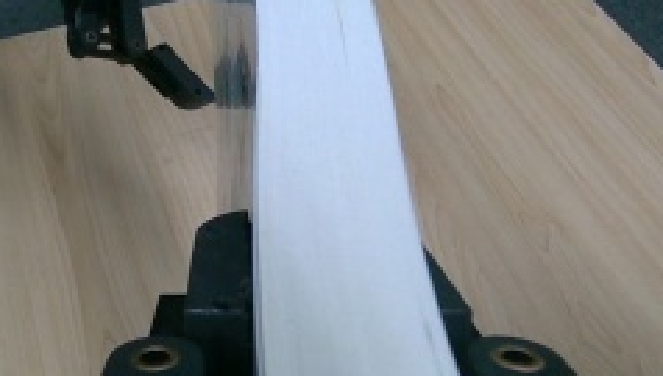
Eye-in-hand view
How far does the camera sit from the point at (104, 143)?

42.0 centimetres

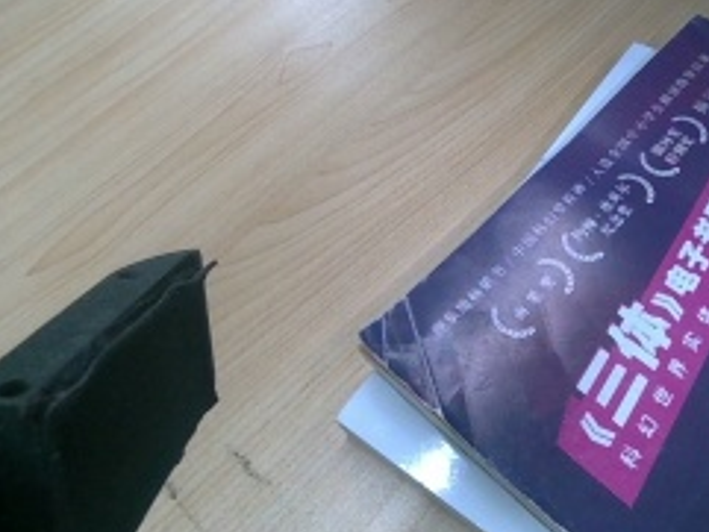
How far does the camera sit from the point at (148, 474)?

8.0 centimetres

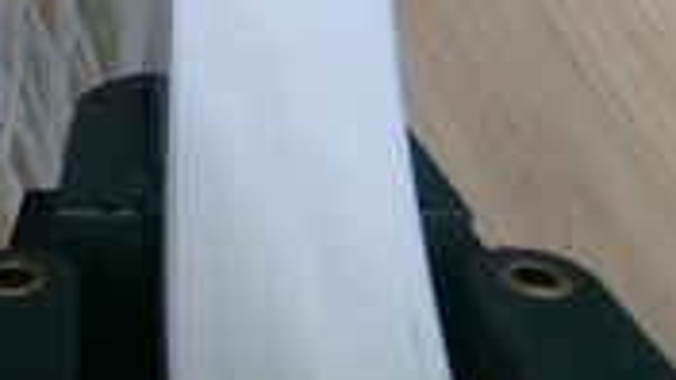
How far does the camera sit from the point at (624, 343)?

7.2 centimetres

